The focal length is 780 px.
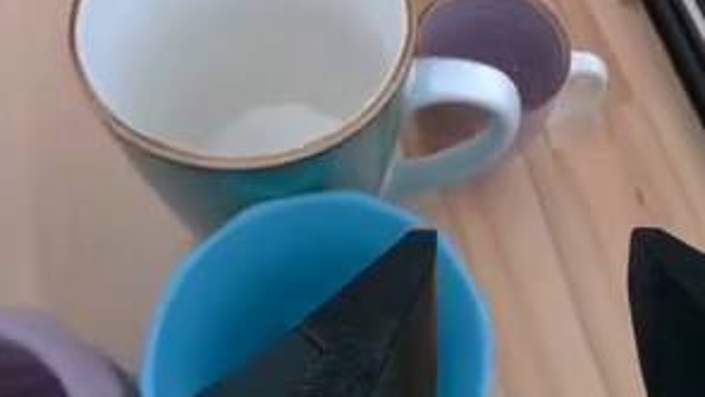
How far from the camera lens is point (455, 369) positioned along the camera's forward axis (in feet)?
0.690

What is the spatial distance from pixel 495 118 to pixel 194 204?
0.093m

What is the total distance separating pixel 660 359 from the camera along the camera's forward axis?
8.9 cm

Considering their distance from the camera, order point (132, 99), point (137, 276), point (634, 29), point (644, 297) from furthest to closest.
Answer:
point (634, 29)
point (137, 276)
point (132, 99)
point (644, 297)

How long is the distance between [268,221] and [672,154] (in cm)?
36.0

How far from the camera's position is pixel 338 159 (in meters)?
0.217

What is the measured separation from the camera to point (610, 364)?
0.443 metres

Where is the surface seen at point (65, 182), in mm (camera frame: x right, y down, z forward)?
(-113, -7, 334)

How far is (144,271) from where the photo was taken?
0.318 metres

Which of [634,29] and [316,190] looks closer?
[316,190]

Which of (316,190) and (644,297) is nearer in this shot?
(644,297)

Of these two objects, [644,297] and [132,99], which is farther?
[132,99]

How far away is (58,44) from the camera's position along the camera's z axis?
361 millimetres

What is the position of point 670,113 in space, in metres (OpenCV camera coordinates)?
(0.219, -0.057, 0.510)

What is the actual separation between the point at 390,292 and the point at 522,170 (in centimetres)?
42.2

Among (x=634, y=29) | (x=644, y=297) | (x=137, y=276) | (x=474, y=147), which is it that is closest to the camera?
(x=644, y=297)

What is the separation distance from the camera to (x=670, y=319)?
0.280 ft

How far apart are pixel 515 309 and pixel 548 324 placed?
0.83 inches

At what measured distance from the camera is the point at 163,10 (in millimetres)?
237

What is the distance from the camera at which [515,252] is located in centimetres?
47.2

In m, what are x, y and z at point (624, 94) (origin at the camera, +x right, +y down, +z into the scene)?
(0.188, -0.071, 0.516)

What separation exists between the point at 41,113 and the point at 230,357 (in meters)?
0.163

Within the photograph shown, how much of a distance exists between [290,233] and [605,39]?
38.2cm
